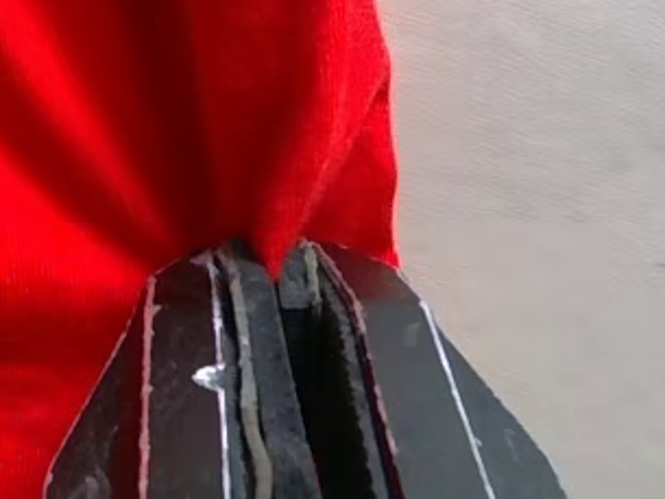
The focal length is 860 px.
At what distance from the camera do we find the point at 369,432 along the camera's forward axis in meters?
0.068

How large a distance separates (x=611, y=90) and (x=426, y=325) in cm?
4.9

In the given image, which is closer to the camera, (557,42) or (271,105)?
(271,105)

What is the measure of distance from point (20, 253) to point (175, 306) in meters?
0.023

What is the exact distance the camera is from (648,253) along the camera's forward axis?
11.6 cm

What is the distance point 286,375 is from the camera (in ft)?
0.238

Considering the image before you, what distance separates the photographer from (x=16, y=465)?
0.093 m

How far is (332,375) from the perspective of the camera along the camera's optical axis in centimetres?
7.7

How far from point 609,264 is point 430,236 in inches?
0.94

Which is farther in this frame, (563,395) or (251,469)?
(563,395)

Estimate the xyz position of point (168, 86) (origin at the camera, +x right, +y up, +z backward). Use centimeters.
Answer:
(-1.8, 1.8, -9.0)

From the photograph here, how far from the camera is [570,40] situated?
106 millimetres

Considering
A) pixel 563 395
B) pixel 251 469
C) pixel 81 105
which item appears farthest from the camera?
pixel 563 395

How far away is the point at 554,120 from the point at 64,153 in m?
0.059

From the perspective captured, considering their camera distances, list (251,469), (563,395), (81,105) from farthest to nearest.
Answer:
(563,395), (81,105), (251,469)

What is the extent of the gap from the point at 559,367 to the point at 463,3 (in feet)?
0.160

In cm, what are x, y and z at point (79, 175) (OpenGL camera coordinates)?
(-2.8, 0.8, -9.0)

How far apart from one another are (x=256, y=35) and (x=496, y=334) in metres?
0.054

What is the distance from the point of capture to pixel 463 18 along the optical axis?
0.102 metres

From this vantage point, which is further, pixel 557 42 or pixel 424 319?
pixel 557 42

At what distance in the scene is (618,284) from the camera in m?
0.117

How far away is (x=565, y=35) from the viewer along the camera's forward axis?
0.106 metres

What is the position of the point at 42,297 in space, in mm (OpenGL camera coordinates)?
(-31, -5, -89)
